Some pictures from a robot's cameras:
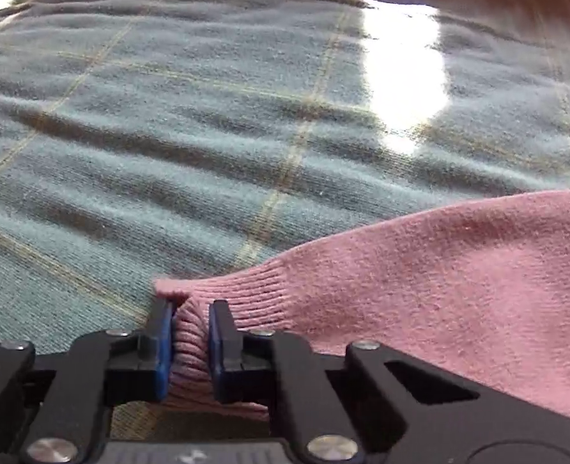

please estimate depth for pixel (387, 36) 11.9 inches
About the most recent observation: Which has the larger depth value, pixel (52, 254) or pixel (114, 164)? pixel (114, 164)
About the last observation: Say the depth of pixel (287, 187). 8.7 inches
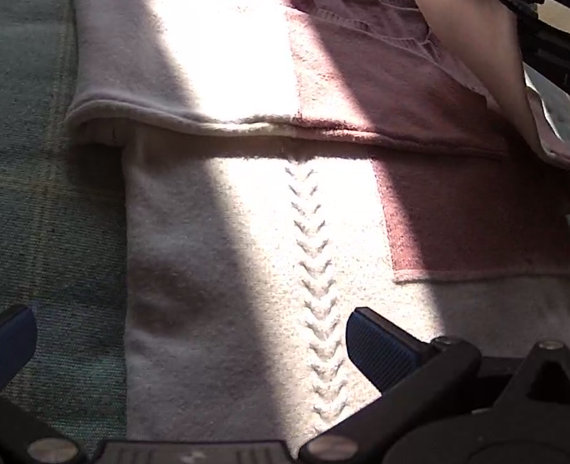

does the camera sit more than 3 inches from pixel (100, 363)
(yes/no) yes
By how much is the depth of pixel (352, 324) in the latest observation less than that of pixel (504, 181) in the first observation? 2.8 inches
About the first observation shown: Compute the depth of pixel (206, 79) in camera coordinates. 10.8 inches
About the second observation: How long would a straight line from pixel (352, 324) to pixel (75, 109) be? 6.2 inches
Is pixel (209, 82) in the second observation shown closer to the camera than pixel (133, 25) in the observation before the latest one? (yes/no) yes
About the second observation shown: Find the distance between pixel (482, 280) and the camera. 12.6 inches
